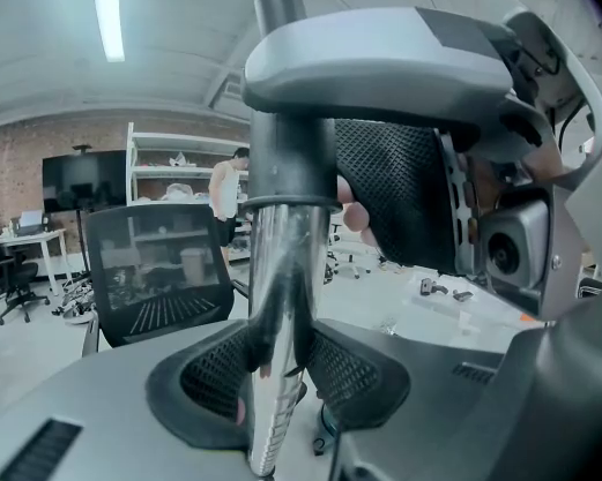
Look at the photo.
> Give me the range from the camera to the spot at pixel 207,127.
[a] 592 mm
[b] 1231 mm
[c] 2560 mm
[c] 2560 mm
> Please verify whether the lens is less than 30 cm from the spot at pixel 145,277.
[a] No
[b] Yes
[a] No
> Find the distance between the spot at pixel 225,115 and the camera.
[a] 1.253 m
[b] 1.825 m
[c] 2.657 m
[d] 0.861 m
[c] 2.657 m
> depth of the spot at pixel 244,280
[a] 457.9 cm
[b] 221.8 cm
[b] 221.8 cm
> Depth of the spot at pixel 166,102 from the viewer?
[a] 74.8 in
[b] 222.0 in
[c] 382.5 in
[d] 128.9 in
[a] 74.8 in
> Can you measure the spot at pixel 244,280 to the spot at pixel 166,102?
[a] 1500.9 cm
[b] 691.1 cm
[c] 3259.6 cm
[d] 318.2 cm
[d] 318.2 cm
